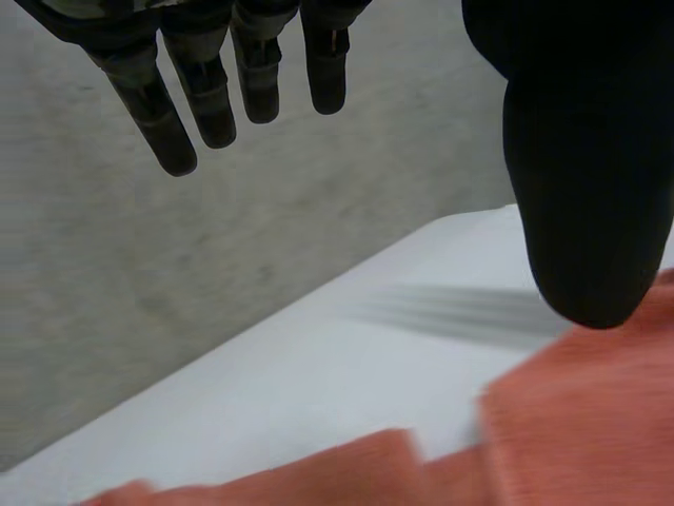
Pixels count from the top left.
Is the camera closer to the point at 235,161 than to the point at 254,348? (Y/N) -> N
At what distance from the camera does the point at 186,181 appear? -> Depth: 0.646m.
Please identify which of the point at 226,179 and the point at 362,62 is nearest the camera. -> The point at 226,179 is the nearer one.
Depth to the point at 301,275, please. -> That's 0.756m.
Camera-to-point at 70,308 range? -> It's 0.559m away.
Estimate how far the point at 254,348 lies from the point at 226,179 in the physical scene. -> Close to 0.281m.
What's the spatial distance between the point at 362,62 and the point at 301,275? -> Approximately 0.452m.
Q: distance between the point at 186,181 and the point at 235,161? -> Looks like 0.088m.
